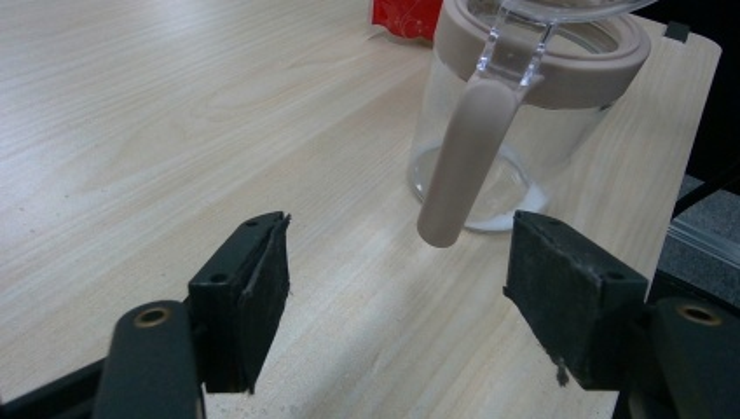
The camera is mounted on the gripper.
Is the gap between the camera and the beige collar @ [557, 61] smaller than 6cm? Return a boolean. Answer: False
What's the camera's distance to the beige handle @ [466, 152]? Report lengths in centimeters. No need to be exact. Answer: 12cm
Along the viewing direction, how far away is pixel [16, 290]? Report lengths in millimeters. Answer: 150mm
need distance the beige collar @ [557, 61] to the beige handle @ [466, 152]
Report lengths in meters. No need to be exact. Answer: 0.04m
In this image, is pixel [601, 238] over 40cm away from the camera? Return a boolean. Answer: False
